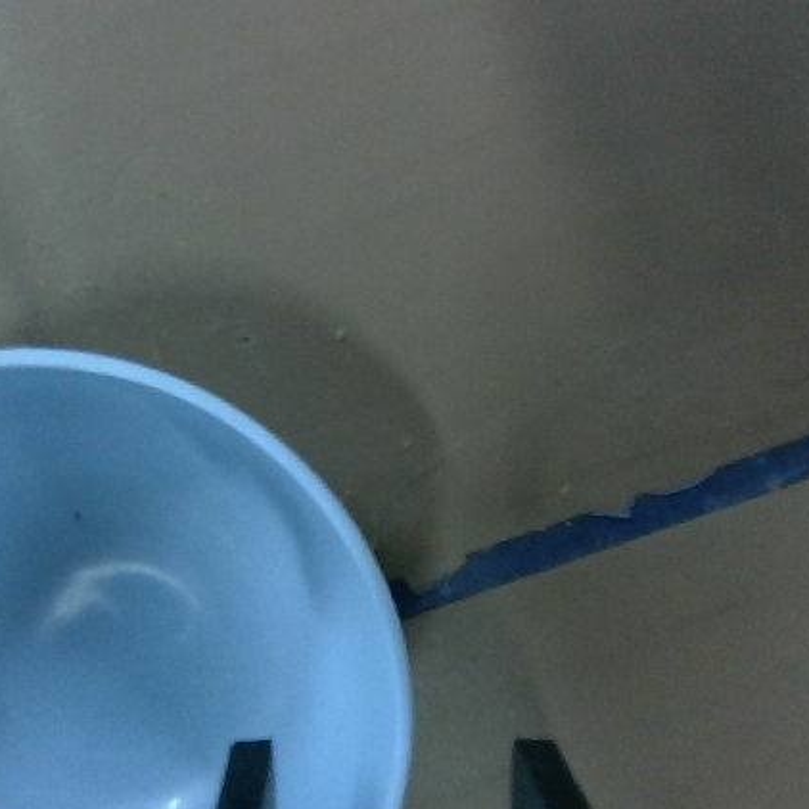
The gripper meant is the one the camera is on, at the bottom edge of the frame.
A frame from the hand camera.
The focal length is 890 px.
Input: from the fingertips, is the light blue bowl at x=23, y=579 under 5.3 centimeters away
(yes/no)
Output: No
